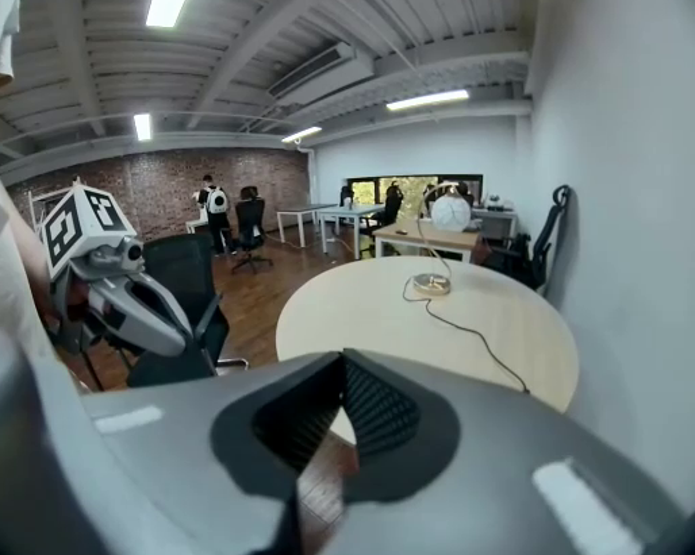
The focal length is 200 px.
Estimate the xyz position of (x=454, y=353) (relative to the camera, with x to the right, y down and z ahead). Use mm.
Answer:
(268, 194, 474)

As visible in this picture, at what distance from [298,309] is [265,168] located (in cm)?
517.0

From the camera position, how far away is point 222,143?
3191mm

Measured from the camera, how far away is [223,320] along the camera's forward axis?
104.6 centimetres

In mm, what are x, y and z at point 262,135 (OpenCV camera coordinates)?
(-1879, -3113, 3681)

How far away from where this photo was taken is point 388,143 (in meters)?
3.898

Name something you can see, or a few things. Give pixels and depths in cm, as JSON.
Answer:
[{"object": "lamp", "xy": [449, 207], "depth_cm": 58.1}]

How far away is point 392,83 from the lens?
7.875 ft

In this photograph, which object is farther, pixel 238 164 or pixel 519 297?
pixel 238 164

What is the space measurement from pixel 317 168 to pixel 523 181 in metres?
4.975

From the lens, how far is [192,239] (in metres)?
0.924

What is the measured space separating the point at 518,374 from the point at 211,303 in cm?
118.0

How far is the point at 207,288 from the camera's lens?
95.1 centimetres

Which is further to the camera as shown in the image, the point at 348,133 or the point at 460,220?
the point at 348,133

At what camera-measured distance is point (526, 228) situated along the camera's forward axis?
2323mm

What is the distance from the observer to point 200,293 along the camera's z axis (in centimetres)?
93.9

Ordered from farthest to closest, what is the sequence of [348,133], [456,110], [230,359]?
[348,133] → [456,110] → [230,359]

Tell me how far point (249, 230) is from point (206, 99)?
1.953m
